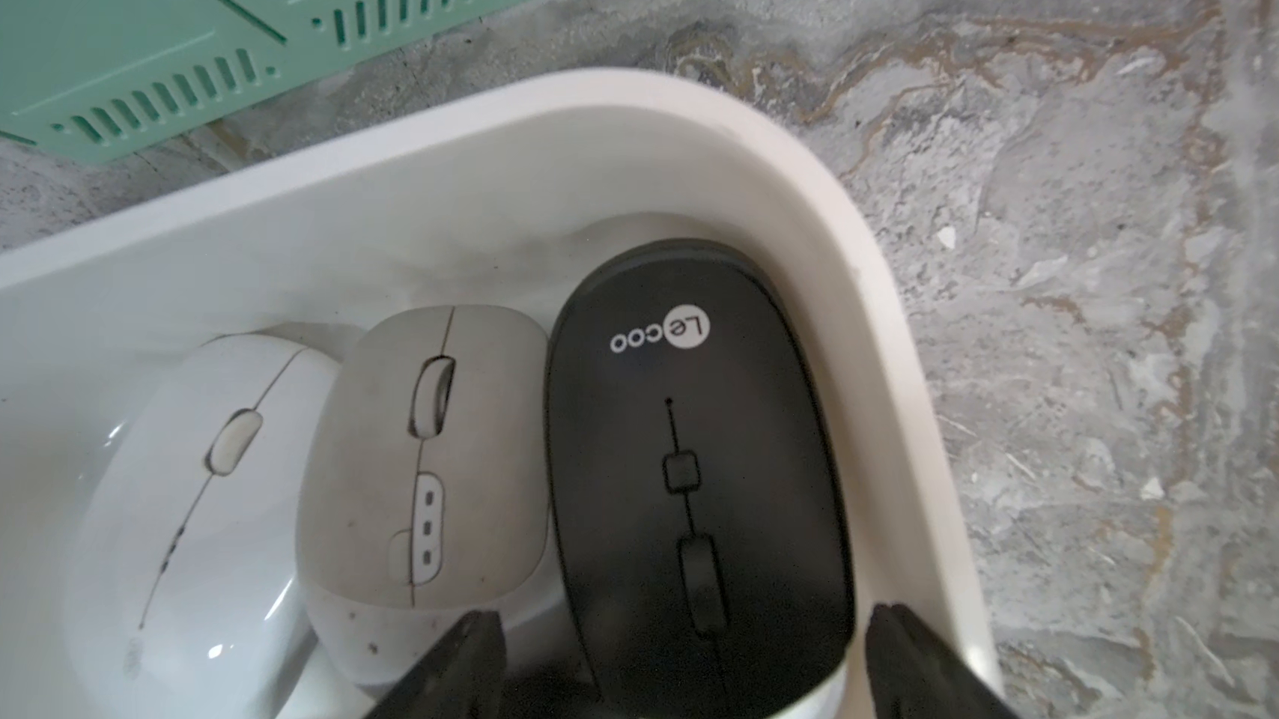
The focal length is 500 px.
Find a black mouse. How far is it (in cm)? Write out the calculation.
Location: (700, 521)
Edges: (552, 511), (833, 462)
Size in pixels = √((833 − 552)² + (511 − 462)²) = 285 px
Physical size ≈ 5.5 cm
Depth = focal length × physical size ÷ size in pixels = 500 × 5.5 ÷ 285 = 9.6 cm
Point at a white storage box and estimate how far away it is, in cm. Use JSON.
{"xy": [260, 259], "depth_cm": 10.3}
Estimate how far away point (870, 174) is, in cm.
14.0
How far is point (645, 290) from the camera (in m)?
0.10
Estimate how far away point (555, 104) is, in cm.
8.1
